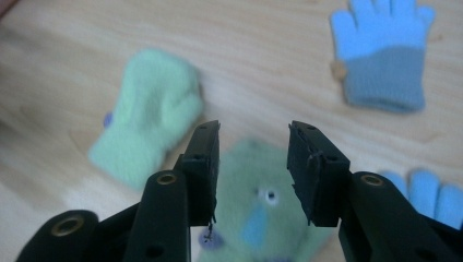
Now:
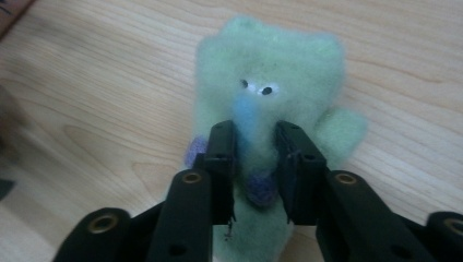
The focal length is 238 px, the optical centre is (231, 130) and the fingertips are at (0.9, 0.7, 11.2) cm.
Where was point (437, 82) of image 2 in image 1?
[279, 73]
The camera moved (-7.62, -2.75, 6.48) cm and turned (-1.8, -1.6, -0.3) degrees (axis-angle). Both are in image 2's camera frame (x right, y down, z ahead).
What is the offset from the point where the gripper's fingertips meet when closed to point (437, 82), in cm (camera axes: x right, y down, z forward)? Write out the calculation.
Match in image 1: (279, 73)
Lens distortion: small
Without the rotation = (279, 73) rotated by (1.8, 1.6, 0.3) degrees = (287, 65)
Shift in x = 287 - 437 = -150 px
Pixels from centre = 287 - 231 = 56 px
Depth = (focal length · move right - pixels from centre · move ahead) / shift = (238 · (-7.62) - 56 · 6.48) / (-150) = (-1813.56 - 362.88) / (-150) = -2176.44 / (-150) = 14.5 cm
Right of the camera ≈ 12.7 cm
Down from the camera ≈ -3.0 cm
Offset = (right, down, depth) - fingertips = (12.7, -3.0, 14.5) - (0.9, 0.7, 11.2) = (11.8, -3.7, 3.3) cm
Between the fingers? no
